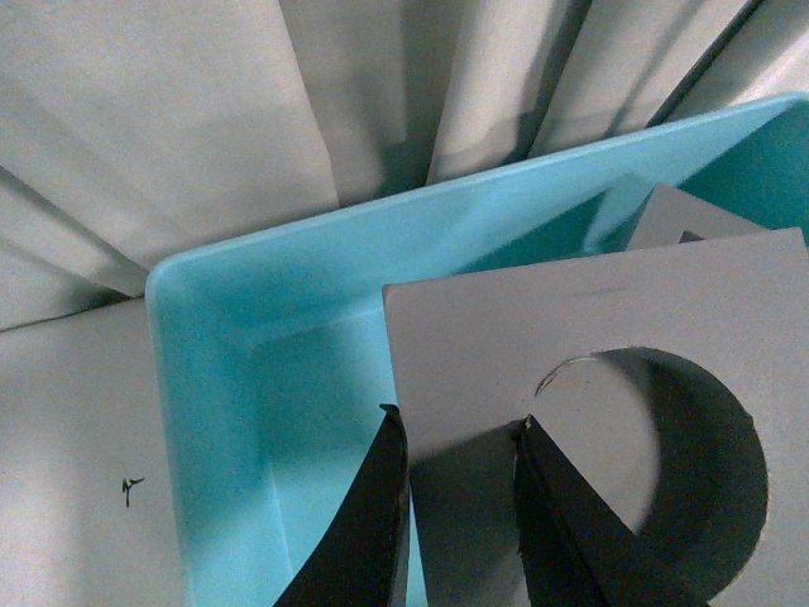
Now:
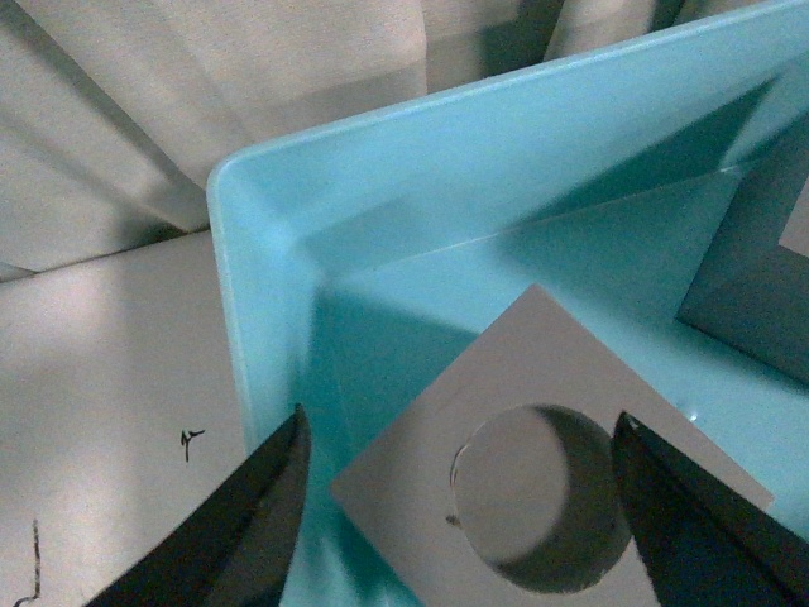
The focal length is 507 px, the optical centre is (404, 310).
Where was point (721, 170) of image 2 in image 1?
[584, 250]
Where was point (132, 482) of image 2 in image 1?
[75, 527]
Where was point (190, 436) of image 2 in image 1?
[130, 484]
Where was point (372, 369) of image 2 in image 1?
[294, 421]
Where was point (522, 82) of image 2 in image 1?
[401, 202]
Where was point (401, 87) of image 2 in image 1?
[311, 195]
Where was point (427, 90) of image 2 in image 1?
[337, 191]
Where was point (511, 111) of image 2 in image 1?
[396, 220]
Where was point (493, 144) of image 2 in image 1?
[386, 242]
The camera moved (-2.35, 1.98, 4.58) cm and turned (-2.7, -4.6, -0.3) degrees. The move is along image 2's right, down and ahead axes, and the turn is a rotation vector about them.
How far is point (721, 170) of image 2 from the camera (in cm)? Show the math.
In image 1: (584, 250)
Lens distortion: small
With the camera's turn undone = (584, 250) rotated by (2.7, 4.6, 0.3) degrees = (633, 224)
Disparity in x = 633 - 721 = -88 px
Pixels from centre = 633 - 404 = 229 px
Depth = (focal length * move right - pixels from centre * move ahead) / disparity = (507 * (-2.35) - 229 * 4.58) / (-88) = (-1191.45 - 1048.82) / (-88) = -2240.27 / (-88) = 25.5 cm
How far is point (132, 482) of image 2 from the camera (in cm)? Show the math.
In image 1: (75, 527)
Lens distortion: small
With the camera's turn undone = (75, 527) rotated by (2.7, 4.6, 0.3) degrees = (134, 489)
Disparity in y = 489 - 482 = 7 px, too small to triangulate
Estimated depth: about 24.1 cm
